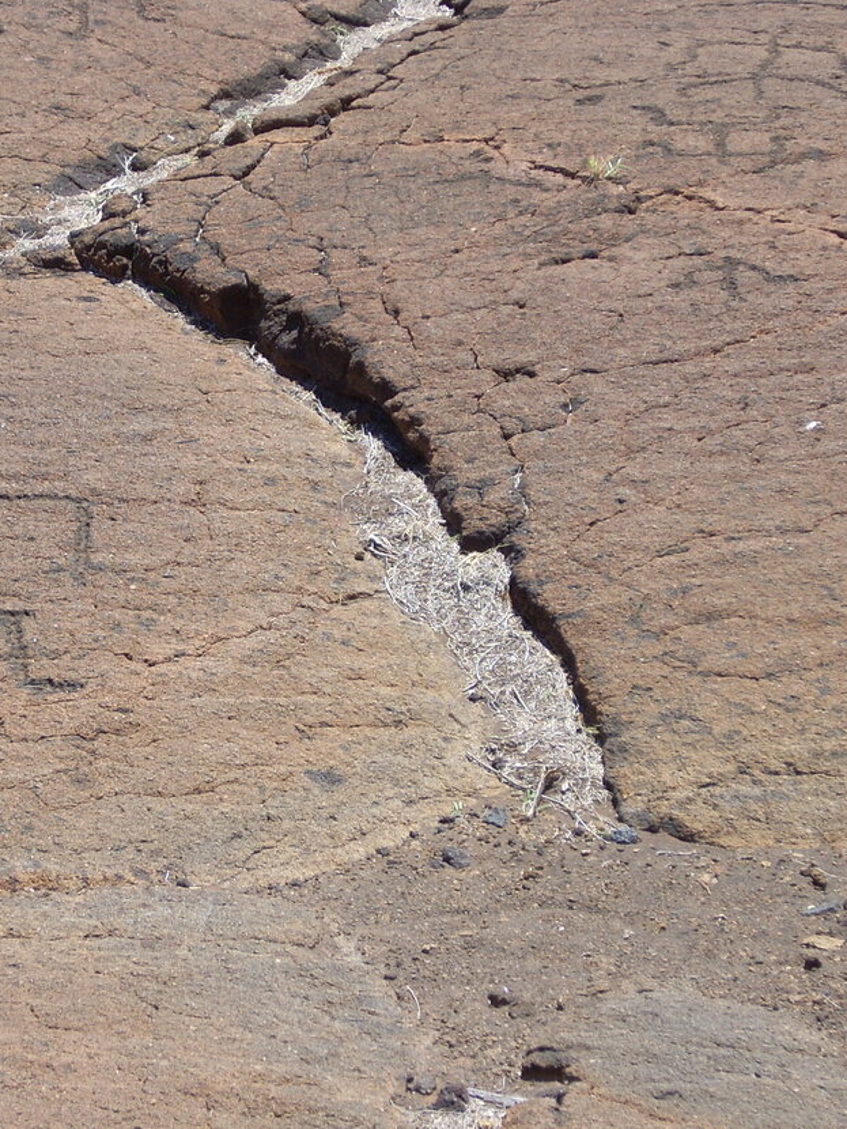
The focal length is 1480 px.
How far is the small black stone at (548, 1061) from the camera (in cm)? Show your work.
Edges: (520, 1063), (575, 1064)
Actual span: about 6.1 cm
Span in the image = sqrt((575 - 520)^2 + (1064 - 1063)^2) = 55 px
Distance from the camera = focal length * actual span / span in the image = 1480 * 6.1 / 55 = 164.1 cm
